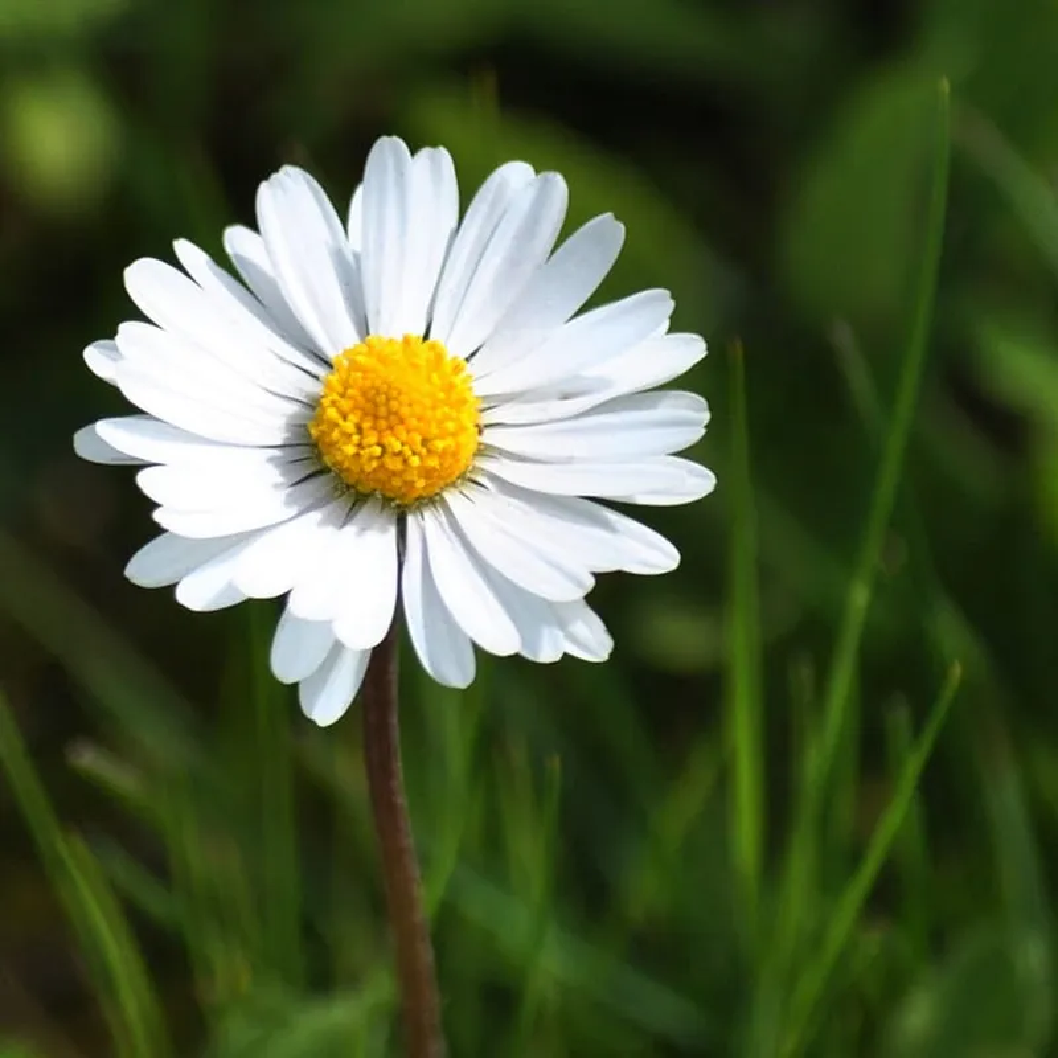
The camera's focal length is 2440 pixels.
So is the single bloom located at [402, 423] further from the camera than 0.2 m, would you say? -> No
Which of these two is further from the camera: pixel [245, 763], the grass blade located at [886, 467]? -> It's pixel [245, 763].
